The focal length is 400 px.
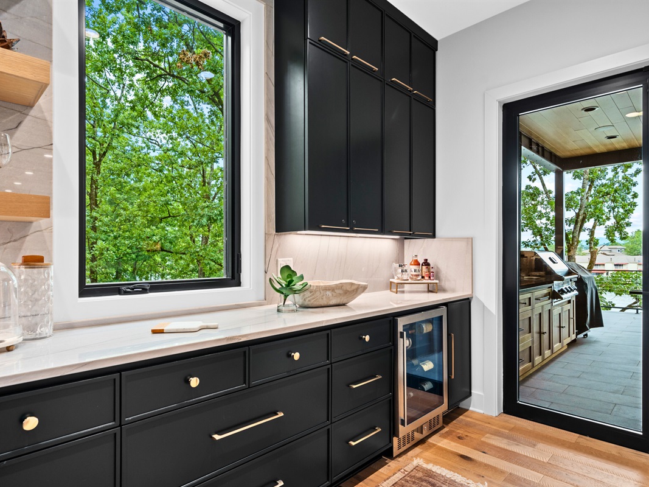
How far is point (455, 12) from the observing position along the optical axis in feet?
9.49

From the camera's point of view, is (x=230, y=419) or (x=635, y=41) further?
(x=635, y=41)

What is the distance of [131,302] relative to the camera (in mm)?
1861

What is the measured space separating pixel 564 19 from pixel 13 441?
347 cm

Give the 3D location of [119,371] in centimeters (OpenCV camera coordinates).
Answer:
(-62, 39, 123)

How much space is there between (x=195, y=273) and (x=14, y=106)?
1061 mm

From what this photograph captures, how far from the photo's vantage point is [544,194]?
2.79m

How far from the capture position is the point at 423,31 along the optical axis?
313 cm

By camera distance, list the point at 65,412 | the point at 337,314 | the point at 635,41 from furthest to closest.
the point at 635,41 > the point at 337,314 > the point at 65,412

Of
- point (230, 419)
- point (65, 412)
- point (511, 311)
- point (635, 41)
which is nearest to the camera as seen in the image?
point (65, 412)

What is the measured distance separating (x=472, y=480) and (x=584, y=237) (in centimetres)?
167

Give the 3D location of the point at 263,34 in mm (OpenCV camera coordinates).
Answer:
(-367, -1250, 2409)

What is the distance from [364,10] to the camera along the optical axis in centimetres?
262

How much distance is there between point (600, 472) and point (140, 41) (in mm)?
3268

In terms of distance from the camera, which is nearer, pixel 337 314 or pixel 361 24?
pixel 337 314

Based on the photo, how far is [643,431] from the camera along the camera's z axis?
2.32 metres

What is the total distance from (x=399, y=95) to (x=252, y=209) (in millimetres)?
1414

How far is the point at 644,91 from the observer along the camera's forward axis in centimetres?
235

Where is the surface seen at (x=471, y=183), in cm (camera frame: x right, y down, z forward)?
(111, -45, 303)

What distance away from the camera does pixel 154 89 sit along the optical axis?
2073mm

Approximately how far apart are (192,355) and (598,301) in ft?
8.15

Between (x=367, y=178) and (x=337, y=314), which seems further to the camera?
(x=367, y=178)

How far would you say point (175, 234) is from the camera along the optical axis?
213cm
